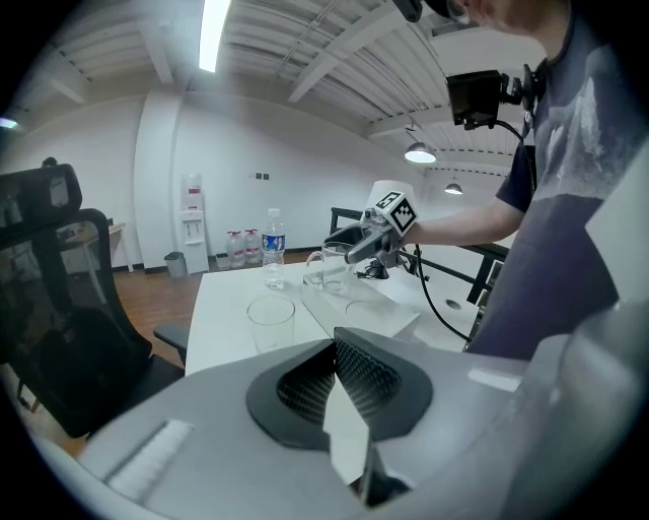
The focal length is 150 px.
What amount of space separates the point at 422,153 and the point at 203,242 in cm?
323.6

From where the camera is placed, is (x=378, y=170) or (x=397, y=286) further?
(x=378, y=170)

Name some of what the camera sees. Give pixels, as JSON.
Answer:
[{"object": "small plain glass", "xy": [271, 321]}]

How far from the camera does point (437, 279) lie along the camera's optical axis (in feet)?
9.85

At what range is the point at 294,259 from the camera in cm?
264.5

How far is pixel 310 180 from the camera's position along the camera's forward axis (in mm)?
2526

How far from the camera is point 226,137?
64.21 inches

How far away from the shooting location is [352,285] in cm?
36.5

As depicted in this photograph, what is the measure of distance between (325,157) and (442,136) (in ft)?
8.26

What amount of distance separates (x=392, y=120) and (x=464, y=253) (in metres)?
3.23

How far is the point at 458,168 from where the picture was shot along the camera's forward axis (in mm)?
3129

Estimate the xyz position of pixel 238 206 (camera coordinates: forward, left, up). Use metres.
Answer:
(2.081, 1.374, 0.768)

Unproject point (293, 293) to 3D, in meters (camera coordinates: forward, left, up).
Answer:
(0.433, 0.103, -0.105)

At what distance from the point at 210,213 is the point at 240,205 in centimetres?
47.3

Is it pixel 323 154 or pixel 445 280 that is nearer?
pixel 323 154

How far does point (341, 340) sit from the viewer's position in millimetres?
95

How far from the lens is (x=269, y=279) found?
42.9cm

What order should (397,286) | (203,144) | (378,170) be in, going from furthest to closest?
1. (378,170)
2. (203,144)
3. (397,286)
